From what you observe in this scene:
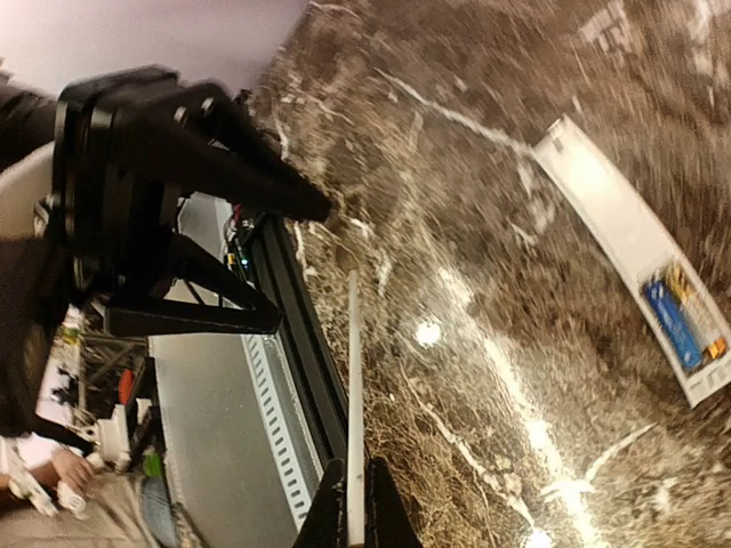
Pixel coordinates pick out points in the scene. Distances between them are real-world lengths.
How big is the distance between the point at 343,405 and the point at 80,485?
33.57 inches

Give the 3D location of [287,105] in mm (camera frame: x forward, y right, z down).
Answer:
(453, -84, -211)

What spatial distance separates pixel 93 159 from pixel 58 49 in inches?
22.04

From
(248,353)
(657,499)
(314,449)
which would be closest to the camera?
(657,499)

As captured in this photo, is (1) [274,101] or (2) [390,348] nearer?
(2) [390,348]

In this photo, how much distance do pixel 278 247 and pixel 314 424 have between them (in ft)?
0.610

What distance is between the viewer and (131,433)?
77.5cm

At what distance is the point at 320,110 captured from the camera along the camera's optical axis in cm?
39.4

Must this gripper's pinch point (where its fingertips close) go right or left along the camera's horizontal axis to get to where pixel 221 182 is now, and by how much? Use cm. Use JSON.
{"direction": "left", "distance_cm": 4.3}

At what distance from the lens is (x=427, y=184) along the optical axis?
26.8 centimetres

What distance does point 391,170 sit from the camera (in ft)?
0.978

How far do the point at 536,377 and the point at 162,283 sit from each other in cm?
19.5

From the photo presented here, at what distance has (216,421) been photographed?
1.510 feet

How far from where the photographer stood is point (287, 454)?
337 mm

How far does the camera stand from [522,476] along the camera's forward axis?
182 millimetres

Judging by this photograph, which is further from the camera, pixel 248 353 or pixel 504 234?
pixel 248 353

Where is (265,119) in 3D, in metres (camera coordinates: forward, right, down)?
(0.495, -0.122, -0.212)

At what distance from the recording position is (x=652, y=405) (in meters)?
0.140

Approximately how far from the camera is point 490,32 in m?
0.240

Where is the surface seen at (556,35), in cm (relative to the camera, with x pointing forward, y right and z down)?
(20.0, 13.3, -15.7)

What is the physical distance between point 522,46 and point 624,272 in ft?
0.566

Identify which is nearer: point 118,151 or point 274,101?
point 118,151

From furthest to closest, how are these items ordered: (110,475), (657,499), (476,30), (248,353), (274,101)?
(110,475)
(274,101)
(248,353)
(476,30)
(657,499)

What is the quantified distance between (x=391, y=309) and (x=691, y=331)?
19.4 cm

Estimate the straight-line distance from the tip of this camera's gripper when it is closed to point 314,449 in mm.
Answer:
241

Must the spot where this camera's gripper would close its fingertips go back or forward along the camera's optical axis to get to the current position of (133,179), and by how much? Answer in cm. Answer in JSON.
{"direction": "forward", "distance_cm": 3.6}

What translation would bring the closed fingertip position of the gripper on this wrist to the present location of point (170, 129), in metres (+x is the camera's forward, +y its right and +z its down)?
(0.011, -0.056, -0.096)
